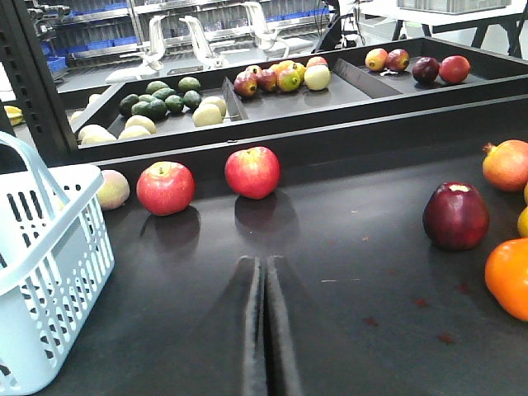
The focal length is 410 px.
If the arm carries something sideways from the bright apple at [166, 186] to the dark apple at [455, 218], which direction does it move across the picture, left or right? right
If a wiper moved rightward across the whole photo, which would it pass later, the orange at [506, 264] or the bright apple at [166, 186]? the orange
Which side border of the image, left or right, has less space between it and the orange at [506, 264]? right
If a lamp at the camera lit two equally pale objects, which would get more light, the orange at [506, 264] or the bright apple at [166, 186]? the orange
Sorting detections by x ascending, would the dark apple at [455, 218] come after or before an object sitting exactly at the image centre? after
